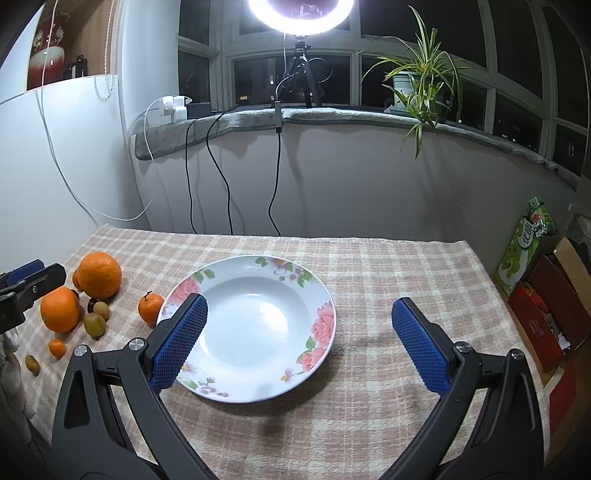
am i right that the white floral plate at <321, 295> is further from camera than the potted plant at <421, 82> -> no
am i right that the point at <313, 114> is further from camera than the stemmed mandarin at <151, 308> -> yes
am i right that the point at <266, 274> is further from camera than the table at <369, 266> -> no
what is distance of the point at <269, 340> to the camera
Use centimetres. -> 20.6 centimetres
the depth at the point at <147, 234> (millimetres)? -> 387 millimetres
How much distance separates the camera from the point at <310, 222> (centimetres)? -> 55.8 centimetres
